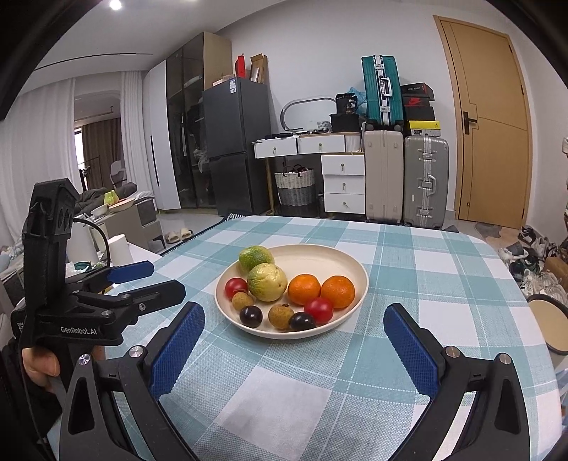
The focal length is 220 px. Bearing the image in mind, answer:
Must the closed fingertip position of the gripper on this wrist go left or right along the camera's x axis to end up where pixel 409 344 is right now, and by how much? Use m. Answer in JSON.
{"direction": "right", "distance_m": 0.047}

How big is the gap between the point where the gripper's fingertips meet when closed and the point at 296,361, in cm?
9.6

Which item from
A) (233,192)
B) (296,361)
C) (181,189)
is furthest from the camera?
(181,189)

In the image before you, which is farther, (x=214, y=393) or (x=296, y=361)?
(x=296, y=361)

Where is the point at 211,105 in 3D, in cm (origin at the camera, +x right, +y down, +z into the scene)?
(-99.8, -167.6, 209.1)

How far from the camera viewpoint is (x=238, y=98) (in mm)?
1938

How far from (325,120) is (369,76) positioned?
0.787 metres

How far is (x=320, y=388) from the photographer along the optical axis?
0.517 ft

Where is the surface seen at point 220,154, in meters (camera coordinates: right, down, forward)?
(-0.884, -1.092, 2.349)

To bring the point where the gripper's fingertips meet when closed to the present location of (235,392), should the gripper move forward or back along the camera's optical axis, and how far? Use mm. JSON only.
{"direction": "forward", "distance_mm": 27}

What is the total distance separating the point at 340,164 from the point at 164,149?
2.735 metres

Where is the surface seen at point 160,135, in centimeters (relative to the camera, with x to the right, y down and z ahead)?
(-214.0, -174.6, 268.0)

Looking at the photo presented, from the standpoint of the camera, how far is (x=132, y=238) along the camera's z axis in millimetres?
1039

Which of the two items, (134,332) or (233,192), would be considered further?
(233,192)

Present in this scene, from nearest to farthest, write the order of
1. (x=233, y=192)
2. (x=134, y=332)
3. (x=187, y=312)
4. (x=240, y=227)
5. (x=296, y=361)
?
(x=187, y=312), (x=296, y=361), (x=134, y=332), (x=240, y=227), (x=233, y=192)

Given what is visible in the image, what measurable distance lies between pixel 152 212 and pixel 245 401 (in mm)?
1894

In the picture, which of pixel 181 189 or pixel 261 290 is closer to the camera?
pixel 261 290

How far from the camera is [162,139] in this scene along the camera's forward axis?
2.701 meters

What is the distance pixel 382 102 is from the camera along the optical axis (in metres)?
1.724

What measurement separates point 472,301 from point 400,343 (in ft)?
0.771

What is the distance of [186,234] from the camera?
2.065 meters

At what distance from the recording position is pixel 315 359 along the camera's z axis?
188 millimetres

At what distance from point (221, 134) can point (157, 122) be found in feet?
5.168

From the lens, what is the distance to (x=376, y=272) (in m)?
0.316

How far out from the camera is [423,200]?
185.3 centimetres

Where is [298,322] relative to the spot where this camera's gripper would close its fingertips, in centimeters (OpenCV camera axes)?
(0.3, 3.9, 7.3)

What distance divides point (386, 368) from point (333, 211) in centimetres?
221.2
